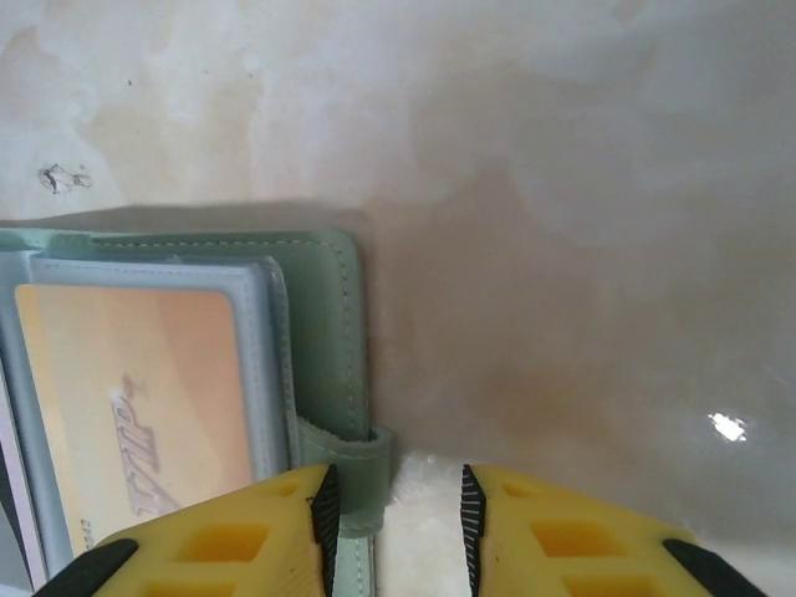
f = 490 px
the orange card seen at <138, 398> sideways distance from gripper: 5.3 cm left
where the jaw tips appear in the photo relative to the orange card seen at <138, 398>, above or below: below
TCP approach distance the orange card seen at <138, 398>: 1.1 cm
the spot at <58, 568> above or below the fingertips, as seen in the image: below
